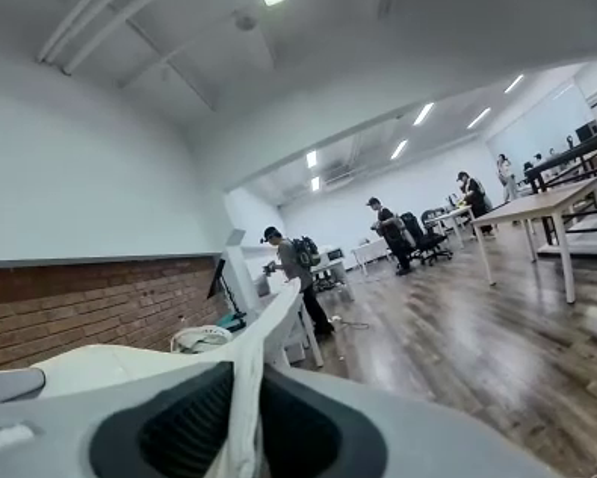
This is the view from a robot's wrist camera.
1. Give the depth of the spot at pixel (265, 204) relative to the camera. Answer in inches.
Approximately 196.1 in.
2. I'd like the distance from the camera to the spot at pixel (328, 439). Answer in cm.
Roughly 5.7 cm from the viewpoint.
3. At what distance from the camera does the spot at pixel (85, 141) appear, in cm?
94.1 cm or so.
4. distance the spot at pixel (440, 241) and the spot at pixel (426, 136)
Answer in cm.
I'd say 231.1 cm.
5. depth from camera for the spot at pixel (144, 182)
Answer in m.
It's about 1.433 m away.
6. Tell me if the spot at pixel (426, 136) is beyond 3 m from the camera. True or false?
True.
